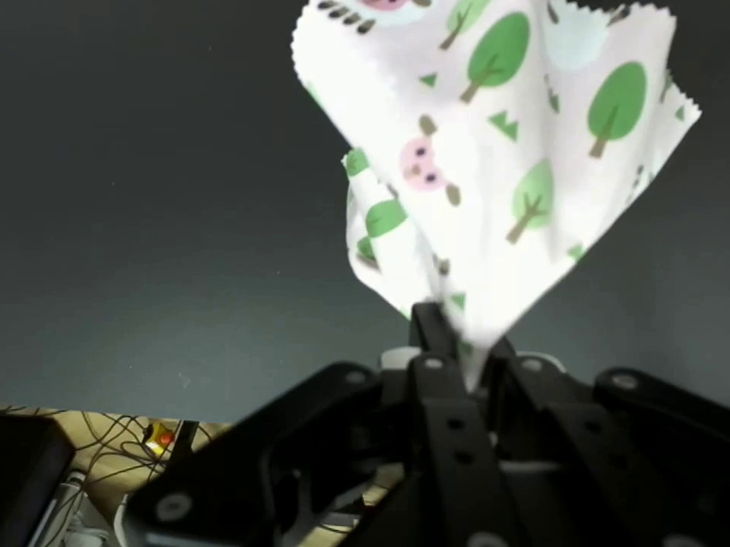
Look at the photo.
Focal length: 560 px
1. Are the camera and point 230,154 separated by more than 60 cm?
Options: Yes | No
No
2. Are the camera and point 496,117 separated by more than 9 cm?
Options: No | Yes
Yes
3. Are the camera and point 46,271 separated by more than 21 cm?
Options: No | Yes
Yes
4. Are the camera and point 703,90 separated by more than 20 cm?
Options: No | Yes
Yes
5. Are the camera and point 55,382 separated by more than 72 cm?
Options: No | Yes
No
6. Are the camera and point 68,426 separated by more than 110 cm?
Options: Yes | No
Yes
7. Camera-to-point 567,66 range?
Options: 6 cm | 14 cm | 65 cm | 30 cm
14 cm
